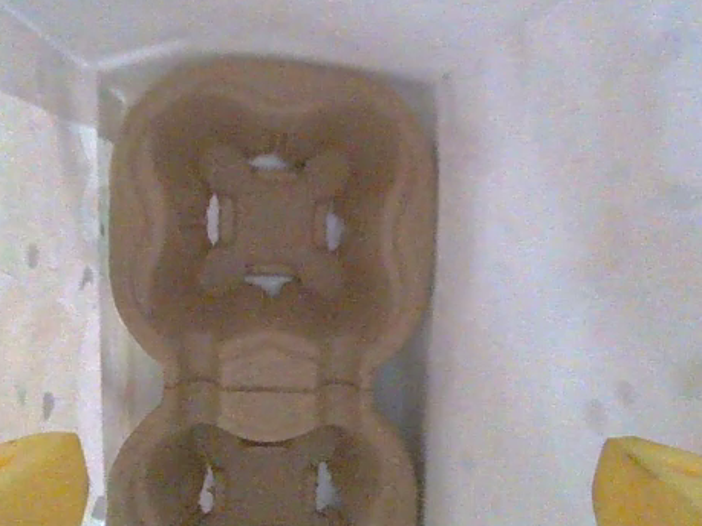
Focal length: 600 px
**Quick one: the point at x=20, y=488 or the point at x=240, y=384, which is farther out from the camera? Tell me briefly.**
That would be the point at x=240, y=384.

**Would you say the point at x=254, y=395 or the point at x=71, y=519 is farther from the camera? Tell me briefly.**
The point at x=254, y=395 lies farther out.

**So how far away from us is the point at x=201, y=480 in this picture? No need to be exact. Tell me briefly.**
Approximately 9 inches.

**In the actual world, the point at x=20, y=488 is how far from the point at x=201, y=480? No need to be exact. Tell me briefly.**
Best guess: 7 inches.

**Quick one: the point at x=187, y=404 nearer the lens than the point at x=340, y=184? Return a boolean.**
True

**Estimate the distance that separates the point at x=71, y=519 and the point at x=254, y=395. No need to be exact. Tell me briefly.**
About 4 inches, straight-line.

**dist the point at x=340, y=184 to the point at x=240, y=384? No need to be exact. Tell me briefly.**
~3 inches

